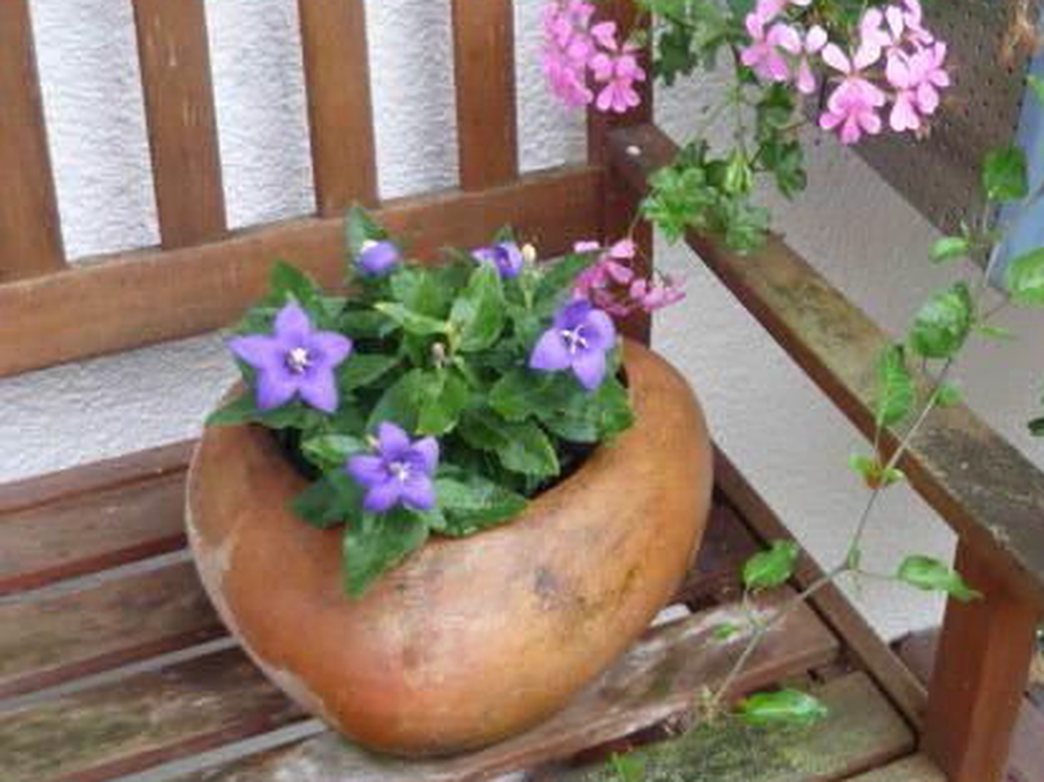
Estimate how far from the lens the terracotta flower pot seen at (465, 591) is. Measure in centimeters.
I'd say 131.5 centimeters.
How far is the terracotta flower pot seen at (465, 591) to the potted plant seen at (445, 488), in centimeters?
It comes to 5.5 centimeters.
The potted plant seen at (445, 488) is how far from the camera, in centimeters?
The depth is 131.0 centimeters.
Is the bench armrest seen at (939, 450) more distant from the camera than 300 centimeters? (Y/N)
N.
